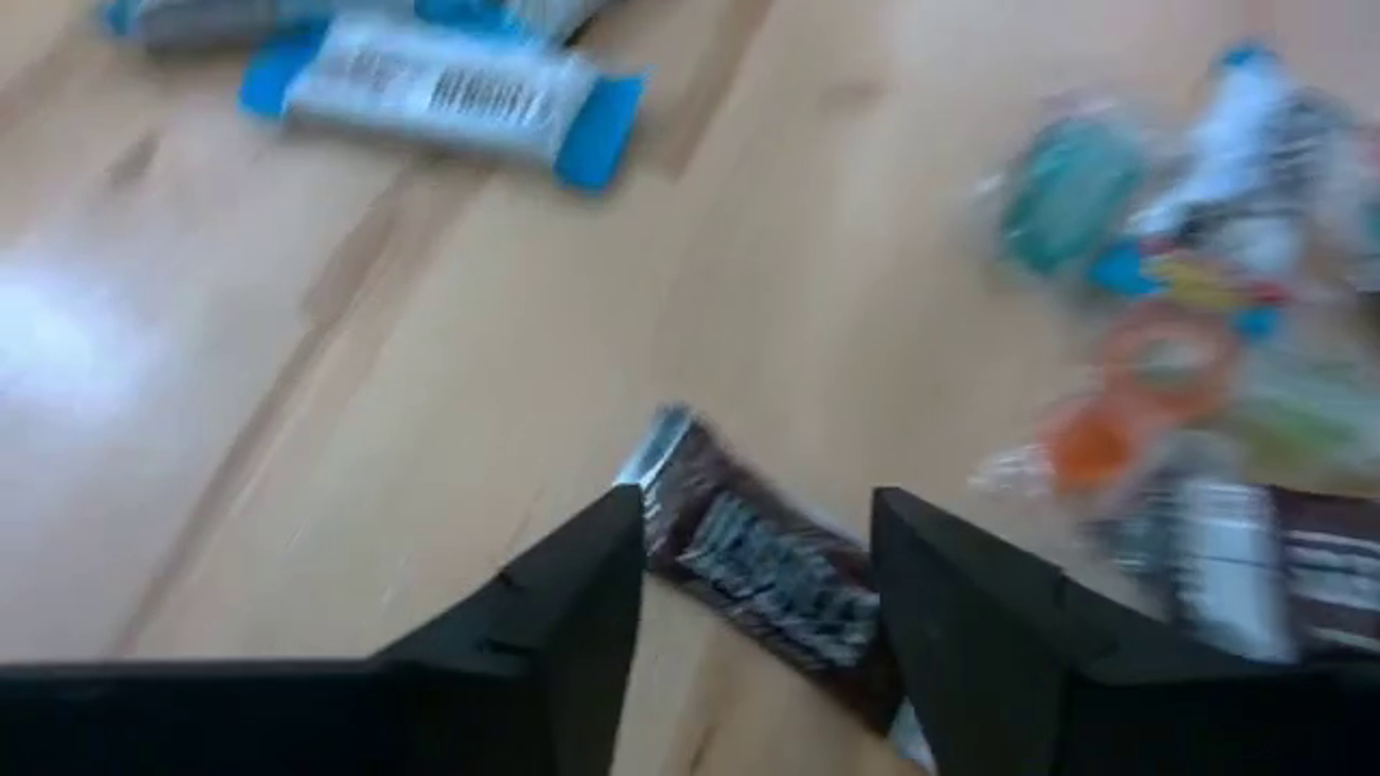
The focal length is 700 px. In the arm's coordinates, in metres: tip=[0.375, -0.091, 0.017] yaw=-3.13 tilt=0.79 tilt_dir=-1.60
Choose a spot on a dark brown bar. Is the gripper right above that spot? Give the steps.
Dark brown bar: at (766, 580)
Where the gripper would land: (746, 546)
Error right in the picture ≈ 0.004 m
Error up in the picture ≈ -0.006 m
Picture right, in the arm's axes = (cos(yaw), sin(yaw)) = (cos(-3.13), sin(-3.13)) = (-1.000, -0.012)
Picture up, in the arm's axes = (-sin(yaw), cos(yaw)) = (0.012, -1.000)
Move = error right · picture right + error up · picture up = 0.004 · (-1.000, -0.012) + (-0.006) · (0.012, -1.000) = (-0.004, 0.006) m
New position = tip + move = (0.375, -0.091) + (-0.004, 0.006) = (0.371, -0.085) m
Distance to move = √((-0.004)² + 0.006²) = 0.007 m
Lined up (within 0.02 m)? 0.007 < 0.02, so yes
